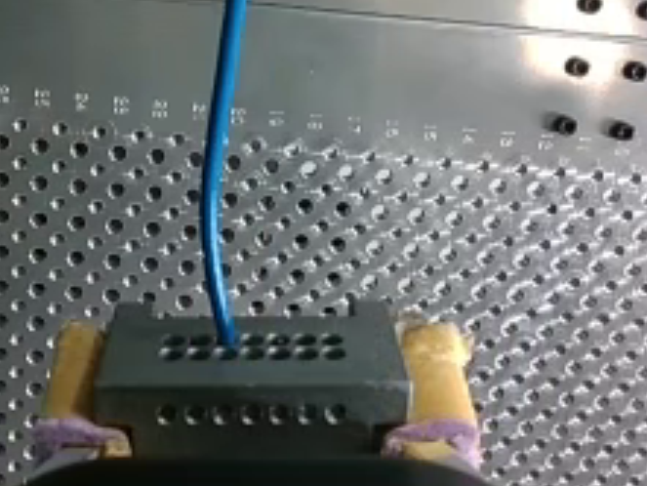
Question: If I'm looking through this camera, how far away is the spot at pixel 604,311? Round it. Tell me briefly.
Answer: Maybe 0.50 m.

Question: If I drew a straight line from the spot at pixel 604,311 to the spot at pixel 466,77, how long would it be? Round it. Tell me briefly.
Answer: roughly 0.15 m

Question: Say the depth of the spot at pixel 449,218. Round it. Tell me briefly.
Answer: Roughly 0.48 m.

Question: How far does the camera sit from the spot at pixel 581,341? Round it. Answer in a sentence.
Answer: Its depth is about 0.51 m.

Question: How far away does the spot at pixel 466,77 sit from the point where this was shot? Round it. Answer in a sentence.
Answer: The spot at pixel 466,77 sits about 0.45 m away.

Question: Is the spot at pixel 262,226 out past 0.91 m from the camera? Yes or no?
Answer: No

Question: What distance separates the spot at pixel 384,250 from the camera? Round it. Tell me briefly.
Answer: About 0.48 m.

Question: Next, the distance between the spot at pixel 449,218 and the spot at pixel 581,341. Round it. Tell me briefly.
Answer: About 0.11 m apart.

